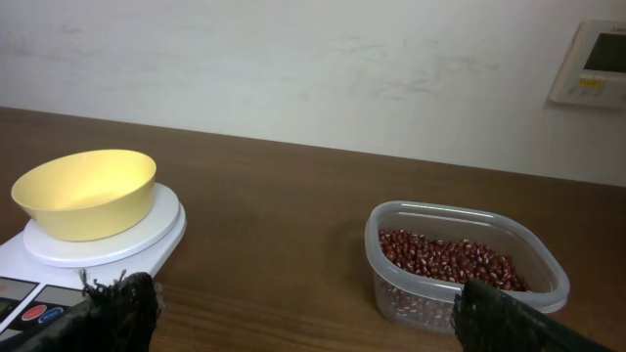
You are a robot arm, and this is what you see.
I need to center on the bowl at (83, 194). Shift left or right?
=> left
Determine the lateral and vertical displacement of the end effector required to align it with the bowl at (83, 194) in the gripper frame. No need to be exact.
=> left by 10 inches / down by 4 inches
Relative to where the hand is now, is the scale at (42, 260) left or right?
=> left
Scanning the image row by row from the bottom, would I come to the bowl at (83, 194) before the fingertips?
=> no
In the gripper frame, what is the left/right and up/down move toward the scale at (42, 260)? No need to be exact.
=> left by 9 inches / down by 5 inches
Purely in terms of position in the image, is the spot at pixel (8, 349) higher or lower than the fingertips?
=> lower
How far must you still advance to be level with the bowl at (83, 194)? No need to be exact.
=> 9 inches
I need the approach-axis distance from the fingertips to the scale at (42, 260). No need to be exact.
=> 6 inches
